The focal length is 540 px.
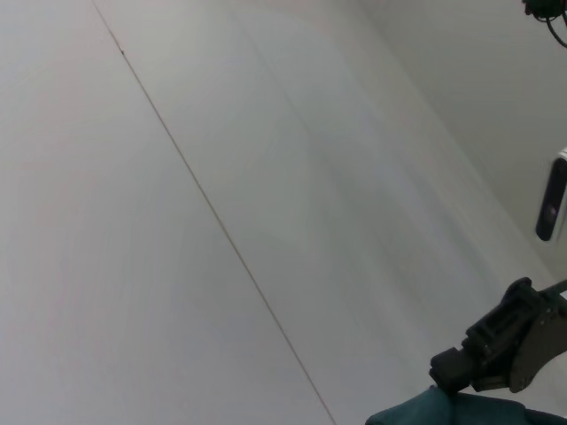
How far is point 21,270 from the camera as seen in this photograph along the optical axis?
500 millimetres

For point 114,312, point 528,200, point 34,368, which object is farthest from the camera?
point 528,200

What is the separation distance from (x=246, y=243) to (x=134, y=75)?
0.292 m

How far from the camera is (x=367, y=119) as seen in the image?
1266mm

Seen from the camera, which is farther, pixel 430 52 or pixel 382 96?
pixel 430 52

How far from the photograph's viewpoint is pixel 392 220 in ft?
3.442

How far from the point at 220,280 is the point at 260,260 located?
0.084 meters

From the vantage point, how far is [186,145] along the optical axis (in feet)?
2.498

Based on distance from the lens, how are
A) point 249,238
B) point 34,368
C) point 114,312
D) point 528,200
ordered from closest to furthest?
1. point 34,368
2. point 114,312
3. point 249,238
4. point 528,200

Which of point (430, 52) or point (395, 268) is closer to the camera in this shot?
point (395, 268)

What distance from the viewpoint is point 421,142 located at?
4.703ft

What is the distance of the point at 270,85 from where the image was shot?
3.401 ft

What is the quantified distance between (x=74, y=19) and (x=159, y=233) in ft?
1.149

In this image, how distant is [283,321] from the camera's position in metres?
0.688

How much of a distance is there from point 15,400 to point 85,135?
32.4 cm

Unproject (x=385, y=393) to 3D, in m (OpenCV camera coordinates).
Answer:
(0.148, 0.244, 0.742)

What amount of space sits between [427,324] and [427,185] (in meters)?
0.459

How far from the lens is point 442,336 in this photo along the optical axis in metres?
0.926

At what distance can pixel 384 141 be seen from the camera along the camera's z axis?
1.258 metres

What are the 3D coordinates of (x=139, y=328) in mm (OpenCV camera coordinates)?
(-139, 115, 545)

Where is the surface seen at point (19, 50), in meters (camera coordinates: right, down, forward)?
(-0.311, -0.199, 0.659)

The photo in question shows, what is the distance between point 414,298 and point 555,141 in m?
0.845

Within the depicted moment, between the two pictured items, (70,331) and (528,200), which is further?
(528,200)
